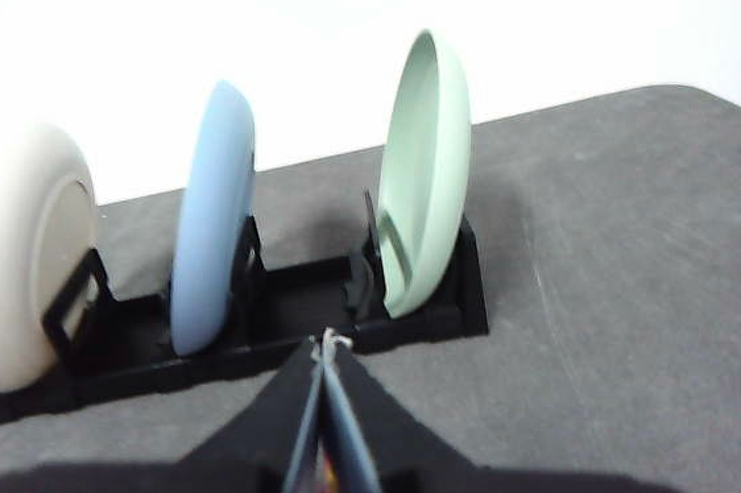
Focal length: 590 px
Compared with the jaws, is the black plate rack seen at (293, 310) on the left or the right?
left
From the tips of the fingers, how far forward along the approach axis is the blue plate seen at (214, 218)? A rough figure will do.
about 22 centimeters
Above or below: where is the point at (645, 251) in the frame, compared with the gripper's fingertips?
above
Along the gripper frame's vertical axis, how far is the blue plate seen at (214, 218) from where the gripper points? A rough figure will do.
down 4 centimeters
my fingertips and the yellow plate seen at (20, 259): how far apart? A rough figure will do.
about 31 centimeters
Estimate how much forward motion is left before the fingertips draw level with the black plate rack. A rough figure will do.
about 31 centimeters
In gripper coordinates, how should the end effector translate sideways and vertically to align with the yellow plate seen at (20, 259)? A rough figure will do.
left 19 centimeters, then down 8 centimeters
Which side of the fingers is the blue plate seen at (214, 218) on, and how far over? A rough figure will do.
left 7 centimeters
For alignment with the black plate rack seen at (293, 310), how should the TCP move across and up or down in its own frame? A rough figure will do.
left 3 centimeters, then down 16 centimeters
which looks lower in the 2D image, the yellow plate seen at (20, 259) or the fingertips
the fingertips
